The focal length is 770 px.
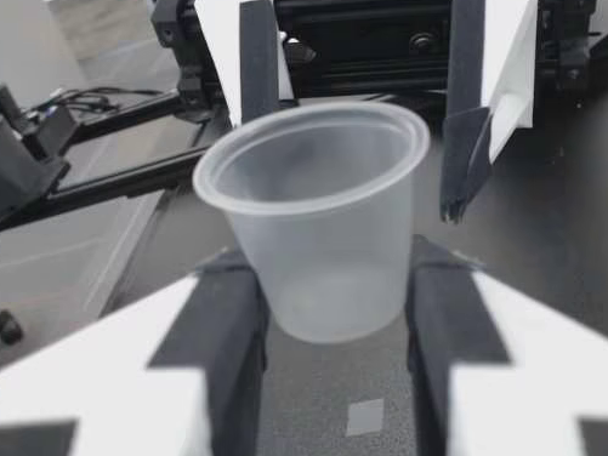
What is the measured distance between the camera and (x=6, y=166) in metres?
0.742

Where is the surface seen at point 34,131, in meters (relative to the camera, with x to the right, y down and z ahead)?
(-0.283, -0.101, 0.826)

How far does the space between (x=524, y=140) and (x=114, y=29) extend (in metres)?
4.437

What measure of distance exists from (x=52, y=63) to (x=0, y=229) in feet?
10.087

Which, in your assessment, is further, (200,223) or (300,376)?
(200,223)

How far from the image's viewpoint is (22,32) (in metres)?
3.398

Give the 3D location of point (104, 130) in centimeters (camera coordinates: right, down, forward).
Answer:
(-23.6, -11.6, 93.0)

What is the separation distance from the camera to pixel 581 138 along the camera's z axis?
0.509 meters

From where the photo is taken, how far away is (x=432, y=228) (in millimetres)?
483

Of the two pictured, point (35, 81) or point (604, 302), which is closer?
point (604, 302)

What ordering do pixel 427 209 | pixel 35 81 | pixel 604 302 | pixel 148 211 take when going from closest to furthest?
pixel 604 302 < pixel 427 209 < pixel 148 211 < pixel 35 81

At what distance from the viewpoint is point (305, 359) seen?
0.428 meters

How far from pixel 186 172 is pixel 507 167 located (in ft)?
1.082

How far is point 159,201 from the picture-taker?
27.34 inches

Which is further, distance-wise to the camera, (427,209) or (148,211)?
(148,211)

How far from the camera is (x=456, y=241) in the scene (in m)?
0.463

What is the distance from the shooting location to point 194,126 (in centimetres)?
91.1

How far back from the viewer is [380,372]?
395mm

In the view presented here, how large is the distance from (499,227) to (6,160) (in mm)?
492

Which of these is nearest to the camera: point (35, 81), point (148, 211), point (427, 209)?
point (427, 209)

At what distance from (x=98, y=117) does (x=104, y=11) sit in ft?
13.103

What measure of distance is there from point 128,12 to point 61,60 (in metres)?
1.149

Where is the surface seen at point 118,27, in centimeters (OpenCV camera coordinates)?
(-109.2, -118.3, 464.7)
